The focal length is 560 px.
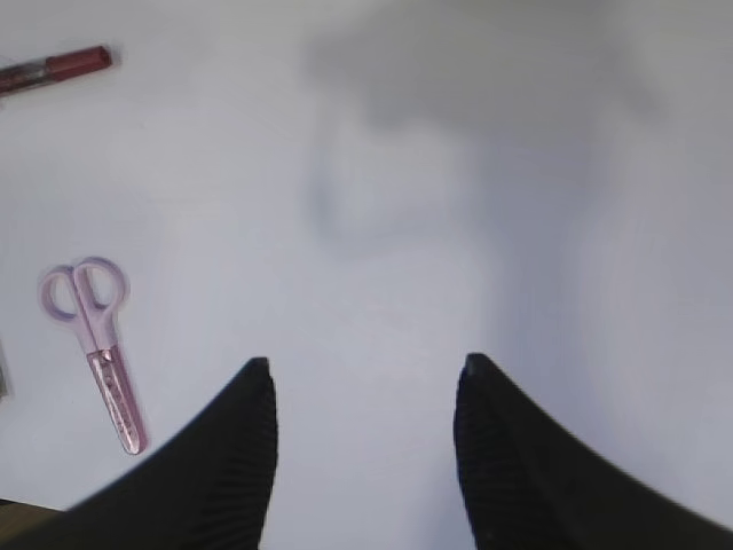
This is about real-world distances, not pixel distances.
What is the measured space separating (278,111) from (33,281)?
18.7 cm

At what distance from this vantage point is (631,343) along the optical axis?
313 mm

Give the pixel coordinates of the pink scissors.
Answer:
(97,343)

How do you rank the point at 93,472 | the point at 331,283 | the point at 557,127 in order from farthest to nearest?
the point at 93,472 → the point at 331,283 → the point at 557,127

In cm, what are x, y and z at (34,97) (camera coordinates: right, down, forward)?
(-19.7, -9.2, 33.4)

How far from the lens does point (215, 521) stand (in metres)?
0.076

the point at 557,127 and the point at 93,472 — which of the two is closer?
the point at 557,127

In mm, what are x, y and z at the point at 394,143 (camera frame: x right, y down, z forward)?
(15, -61, 314)

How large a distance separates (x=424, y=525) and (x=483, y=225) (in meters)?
0.185

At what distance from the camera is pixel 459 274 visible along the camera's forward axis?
0.319 meters

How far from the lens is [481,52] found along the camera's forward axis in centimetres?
30.2

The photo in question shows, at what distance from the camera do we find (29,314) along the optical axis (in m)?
0.353

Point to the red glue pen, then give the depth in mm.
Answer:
(57, 67), 319 mm

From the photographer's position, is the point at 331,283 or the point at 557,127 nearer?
the point at 557,127

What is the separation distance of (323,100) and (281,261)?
96 mm

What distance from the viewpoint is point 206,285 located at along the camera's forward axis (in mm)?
337

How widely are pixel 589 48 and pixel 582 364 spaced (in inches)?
6.74

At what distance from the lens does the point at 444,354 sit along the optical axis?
32.6 centimetres

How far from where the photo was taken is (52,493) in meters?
0.369
